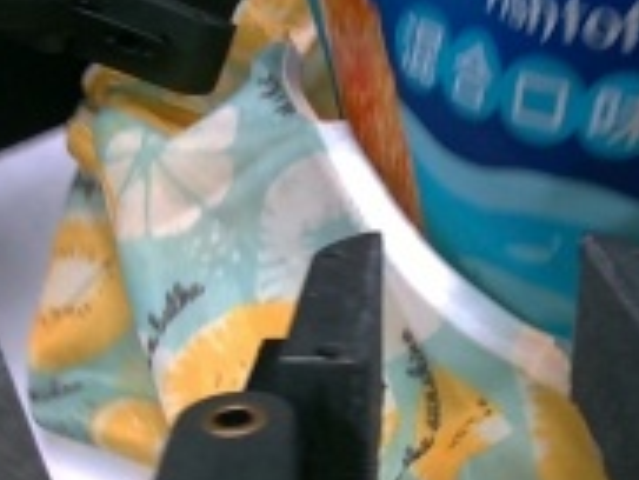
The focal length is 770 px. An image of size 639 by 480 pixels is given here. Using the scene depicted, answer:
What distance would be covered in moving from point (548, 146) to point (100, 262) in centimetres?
14.9

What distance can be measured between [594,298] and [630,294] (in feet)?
0.038

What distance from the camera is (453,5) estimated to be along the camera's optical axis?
13.4cm

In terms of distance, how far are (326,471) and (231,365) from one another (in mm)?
111

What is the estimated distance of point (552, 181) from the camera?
13.7 cm

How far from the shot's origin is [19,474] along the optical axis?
110.3 cm

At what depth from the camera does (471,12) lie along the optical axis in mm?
132

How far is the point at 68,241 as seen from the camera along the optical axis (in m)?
0.249

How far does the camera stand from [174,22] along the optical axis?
0.726 ft

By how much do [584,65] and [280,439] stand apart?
84mm

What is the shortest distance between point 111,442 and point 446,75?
0.135m

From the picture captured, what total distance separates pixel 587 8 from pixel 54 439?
0.185 meters

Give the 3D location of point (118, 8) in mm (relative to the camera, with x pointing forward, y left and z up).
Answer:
(220, 54, 64)

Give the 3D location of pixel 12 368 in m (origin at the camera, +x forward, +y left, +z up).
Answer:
(0.255, 0.095, -0.041)

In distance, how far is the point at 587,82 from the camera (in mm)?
123

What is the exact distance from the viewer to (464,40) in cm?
13.6

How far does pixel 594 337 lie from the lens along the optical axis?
10.0 cm

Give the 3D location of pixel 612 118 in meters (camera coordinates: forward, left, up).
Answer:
(0.124, -0.049, 0.021)
